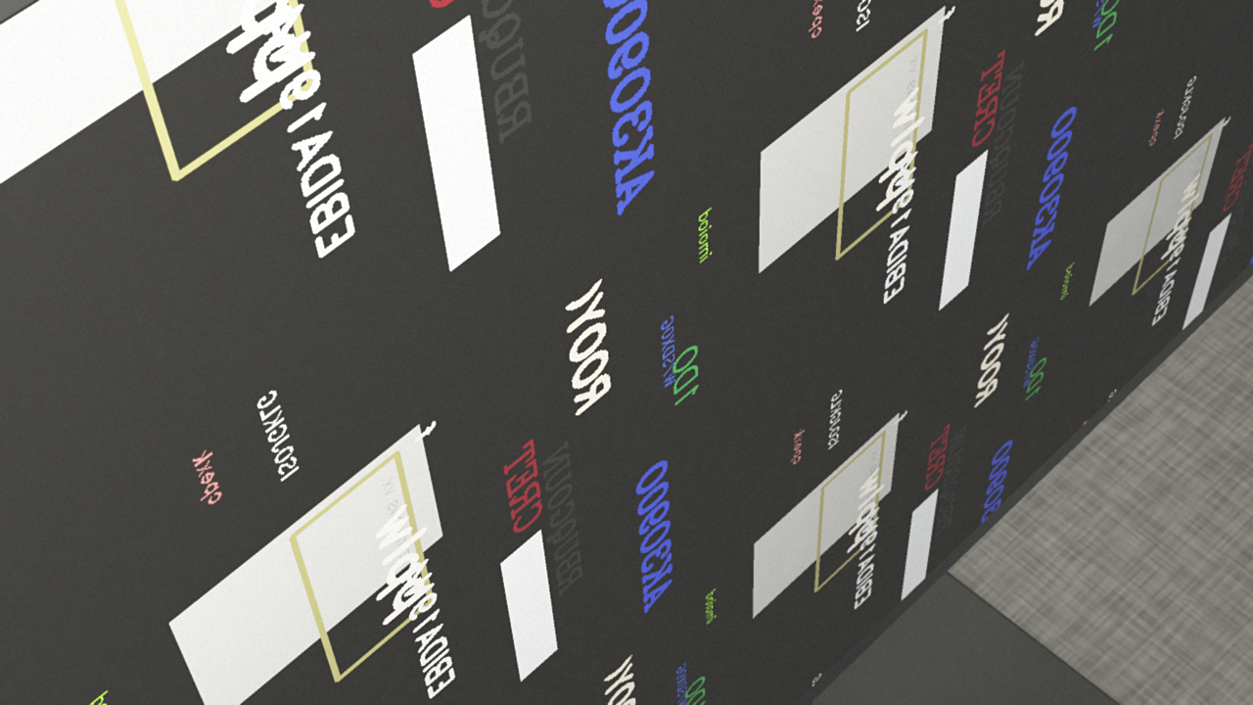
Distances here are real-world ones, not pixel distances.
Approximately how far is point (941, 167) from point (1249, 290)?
1.192 ft

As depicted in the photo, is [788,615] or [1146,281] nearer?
[788,615]

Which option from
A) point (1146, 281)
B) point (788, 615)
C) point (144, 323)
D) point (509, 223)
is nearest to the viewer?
point (144, 323)

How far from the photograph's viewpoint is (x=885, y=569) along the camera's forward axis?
0.553 m

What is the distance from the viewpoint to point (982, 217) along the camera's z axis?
0.461 metres

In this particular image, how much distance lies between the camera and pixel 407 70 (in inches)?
10.98

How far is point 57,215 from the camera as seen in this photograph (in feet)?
0.805

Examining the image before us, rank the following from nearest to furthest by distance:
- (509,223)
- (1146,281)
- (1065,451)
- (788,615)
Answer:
(509,223), (788,615), (1146,281), (1065,451)

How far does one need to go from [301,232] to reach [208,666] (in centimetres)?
8.4

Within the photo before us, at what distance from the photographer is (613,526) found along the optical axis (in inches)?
16.16

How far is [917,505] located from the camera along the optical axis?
0.542 m

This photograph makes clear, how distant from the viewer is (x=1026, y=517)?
2.290 ft

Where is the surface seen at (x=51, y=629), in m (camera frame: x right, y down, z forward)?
(-0.082, 0.039, 0.292)

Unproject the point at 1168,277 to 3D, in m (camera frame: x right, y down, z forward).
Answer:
(0.156, -0.022, 0.590)

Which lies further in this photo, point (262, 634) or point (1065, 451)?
point (1065, 451)

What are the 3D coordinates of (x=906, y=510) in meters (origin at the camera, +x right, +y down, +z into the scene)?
(0.073, 0.041, 0.538)

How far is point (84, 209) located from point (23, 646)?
0.244 feet

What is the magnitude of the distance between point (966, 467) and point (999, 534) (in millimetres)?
148

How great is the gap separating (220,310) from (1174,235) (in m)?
0.360

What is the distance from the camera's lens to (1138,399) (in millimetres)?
725

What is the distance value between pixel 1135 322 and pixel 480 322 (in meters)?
0.312

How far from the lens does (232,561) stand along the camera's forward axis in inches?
12.45

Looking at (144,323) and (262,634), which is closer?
(144,323)
